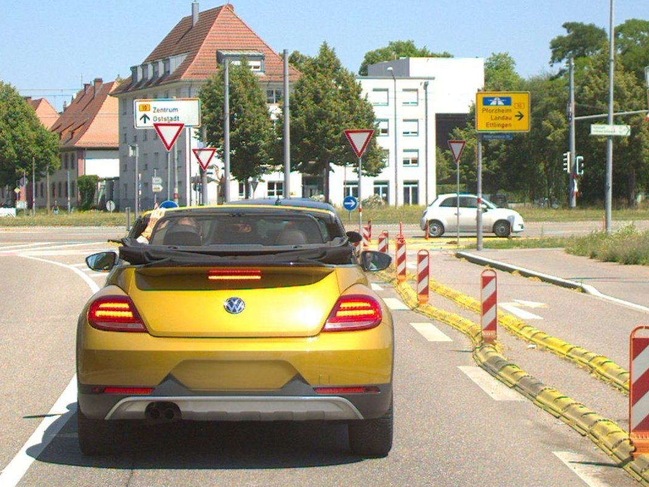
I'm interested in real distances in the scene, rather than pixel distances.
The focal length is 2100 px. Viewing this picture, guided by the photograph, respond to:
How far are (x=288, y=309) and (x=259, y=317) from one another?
0.20m

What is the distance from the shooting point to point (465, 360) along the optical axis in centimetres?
1890

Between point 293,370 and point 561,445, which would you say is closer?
point 293,370

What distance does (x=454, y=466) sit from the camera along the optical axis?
466 inches

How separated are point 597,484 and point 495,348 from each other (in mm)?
8731

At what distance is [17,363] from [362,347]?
27.8ft

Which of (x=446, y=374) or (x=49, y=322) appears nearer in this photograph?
(x=446, y=374)

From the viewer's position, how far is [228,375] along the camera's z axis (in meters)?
10.9

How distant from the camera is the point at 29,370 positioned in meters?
18.2

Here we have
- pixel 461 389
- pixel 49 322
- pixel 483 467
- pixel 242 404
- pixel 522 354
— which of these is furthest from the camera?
pixel 49 322

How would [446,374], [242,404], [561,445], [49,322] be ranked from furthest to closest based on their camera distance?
[49,322], [446,374], [561,445], [242,404]

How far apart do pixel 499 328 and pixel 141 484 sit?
11.5m

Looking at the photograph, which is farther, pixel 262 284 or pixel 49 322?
pixel 49 322

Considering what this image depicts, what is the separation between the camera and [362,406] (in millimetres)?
11081

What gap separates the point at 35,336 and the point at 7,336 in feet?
1.06

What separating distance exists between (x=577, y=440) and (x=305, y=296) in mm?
2584

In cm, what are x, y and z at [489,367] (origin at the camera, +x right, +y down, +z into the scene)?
(143, 107, 1823)

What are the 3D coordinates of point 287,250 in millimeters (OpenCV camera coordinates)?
(-218, 39, 12427)

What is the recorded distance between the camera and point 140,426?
36.2 feet

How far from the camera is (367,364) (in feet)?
36.3

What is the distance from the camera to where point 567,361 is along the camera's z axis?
18.7m

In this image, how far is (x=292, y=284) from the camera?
11240 mm

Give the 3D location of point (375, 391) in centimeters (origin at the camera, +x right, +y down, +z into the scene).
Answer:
(26, 77, 1104)
